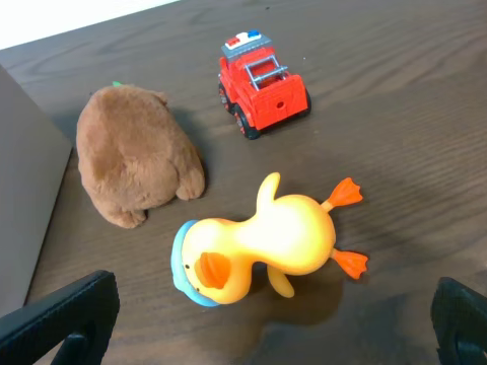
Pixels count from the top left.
1. In the end effector frame, what up/down move lines me up with the red toy car, in metres? Round it. Just the number. Count up as positive.
0.03
2. How deep is the red toy car relative to the fingertips, in the gripper's pointing direction, in metres? Round it. Just the number.
0.19
